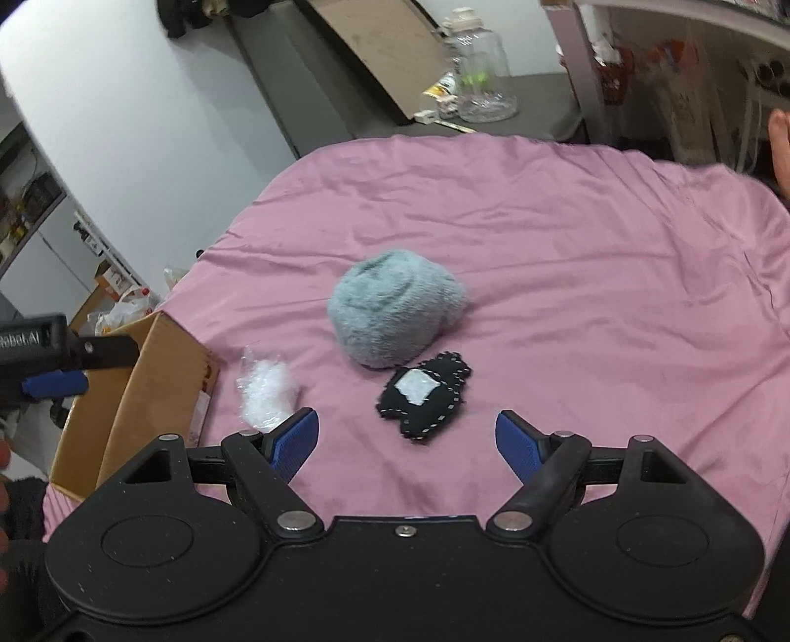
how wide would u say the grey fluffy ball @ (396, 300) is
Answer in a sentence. The grey fluffy ball @ (396, 300) is approximately 9.3cm in width.
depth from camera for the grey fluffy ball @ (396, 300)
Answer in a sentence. The distance between the lens and the grey fluffy ball @ (396, 300) is 24.4cm.
